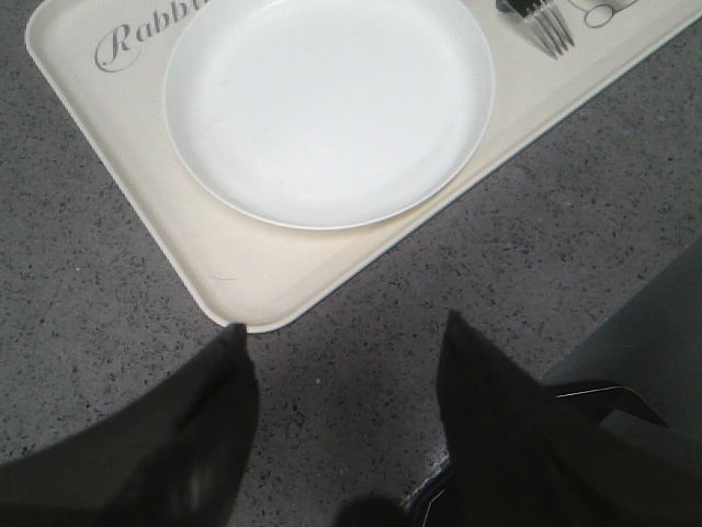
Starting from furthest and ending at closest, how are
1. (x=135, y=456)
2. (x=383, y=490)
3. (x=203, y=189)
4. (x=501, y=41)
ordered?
(x=501, y=41)
(x=203, y=189)
(x=383, y=490)
(x=135, y=456)

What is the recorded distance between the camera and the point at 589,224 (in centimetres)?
28.4

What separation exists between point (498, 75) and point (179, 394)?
288mm

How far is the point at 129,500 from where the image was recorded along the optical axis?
0.064 meters

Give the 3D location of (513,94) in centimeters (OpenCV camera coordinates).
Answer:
(9.4, -8.4, 31.4)

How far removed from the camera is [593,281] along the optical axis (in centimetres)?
27.3

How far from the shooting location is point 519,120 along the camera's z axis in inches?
12.11

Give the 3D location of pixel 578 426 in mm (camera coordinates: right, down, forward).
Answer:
(33, 27, 78)

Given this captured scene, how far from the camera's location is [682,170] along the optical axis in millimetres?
293

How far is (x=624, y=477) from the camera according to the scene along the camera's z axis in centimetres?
6.7

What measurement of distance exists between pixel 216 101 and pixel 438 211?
0.146 meters

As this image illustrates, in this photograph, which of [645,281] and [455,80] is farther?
[455,80]

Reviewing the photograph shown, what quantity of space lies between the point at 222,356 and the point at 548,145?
256mm

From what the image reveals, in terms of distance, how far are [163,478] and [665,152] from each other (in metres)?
0.309

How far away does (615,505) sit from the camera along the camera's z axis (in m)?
0.061

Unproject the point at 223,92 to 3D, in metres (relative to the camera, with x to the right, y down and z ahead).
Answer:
(-0.077, -0.087, 0.322)

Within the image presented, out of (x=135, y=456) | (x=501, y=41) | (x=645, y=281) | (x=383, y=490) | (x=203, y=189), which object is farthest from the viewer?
(x=501, y=41)

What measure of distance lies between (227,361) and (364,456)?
170 mm

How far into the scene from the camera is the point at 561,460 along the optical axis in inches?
2.79

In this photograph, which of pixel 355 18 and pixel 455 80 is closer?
pixel 455 80

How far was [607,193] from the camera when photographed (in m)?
0.290

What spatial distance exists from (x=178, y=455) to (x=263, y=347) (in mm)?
194

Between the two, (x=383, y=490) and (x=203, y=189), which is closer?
(x=383, y=490)
